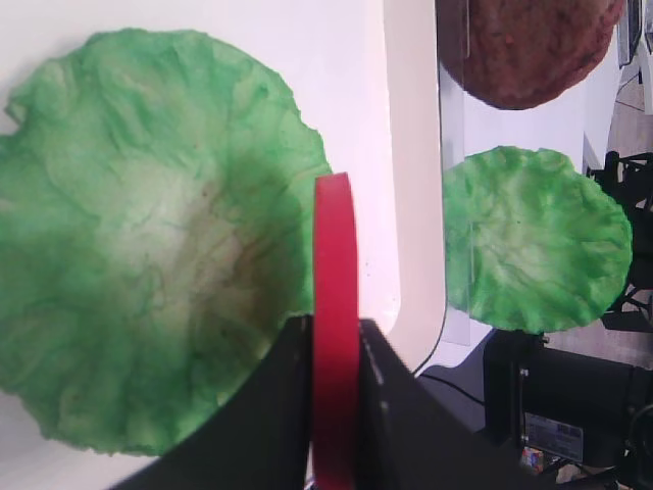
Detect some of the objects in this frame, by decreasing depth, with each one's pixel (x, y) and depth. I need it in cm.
1. green lettuce leaf: [534, 244], 29.7 cm
2. brown meat patty: [520, 54], 24.1 cm
3. white tray: [361, 74], 23.8 cm
4. green lettuce leaf: [156, 189], 13.4 cm

